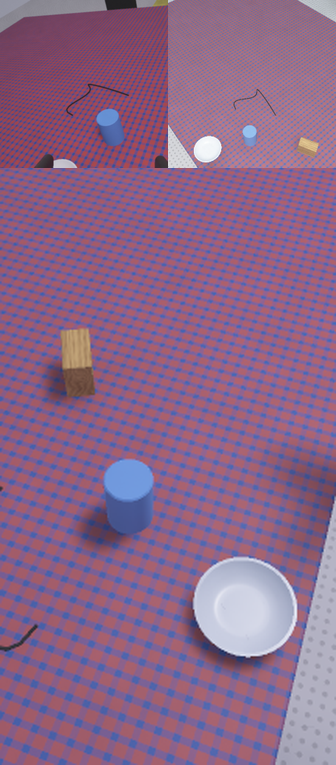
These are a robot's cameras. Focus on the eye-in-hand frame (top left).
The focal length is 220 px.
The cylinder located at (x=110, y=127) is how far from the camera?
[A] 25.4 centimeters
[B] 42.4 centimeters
B
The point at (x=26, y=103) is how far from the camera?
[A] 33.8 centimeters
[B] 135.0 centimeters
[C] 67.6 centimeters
C
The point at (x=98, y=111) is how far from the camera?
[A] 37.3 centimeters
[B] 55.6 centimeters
B
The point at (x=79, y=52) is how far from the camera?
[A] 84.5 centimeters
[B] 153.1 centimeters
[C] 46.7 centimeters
A
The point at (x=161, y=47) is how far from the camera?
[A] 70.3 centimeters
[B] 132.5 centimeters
A
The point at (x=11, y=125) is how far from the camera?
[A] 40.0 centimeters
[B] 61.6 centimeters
B
